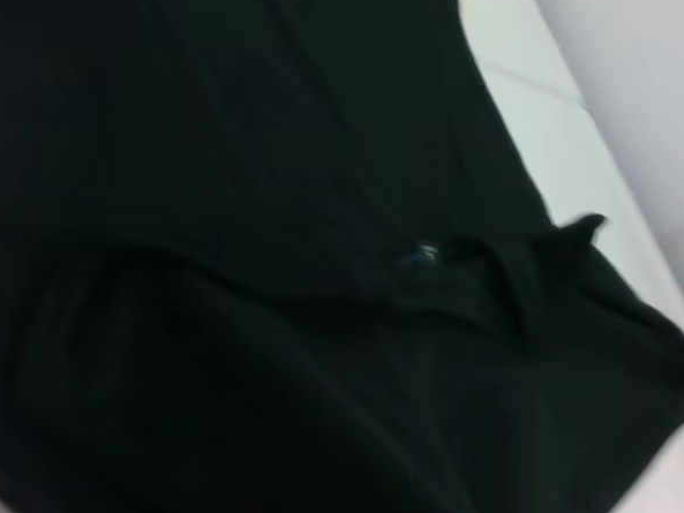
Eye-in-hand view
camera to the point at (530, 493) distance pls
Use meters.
approximately 0.374 meters
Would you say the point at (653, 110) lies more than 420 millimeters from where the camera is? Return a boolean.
true
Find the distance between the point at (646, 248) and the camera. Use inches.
approximately 31.6 inches
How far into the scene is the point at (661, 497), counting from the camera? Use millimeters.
approximately 532 millimeters
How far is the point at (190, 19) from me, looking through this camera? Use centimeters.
approximately 34.0 centimeters
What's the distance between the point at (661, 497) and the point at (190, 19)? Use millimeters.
approximately 468 millimeters
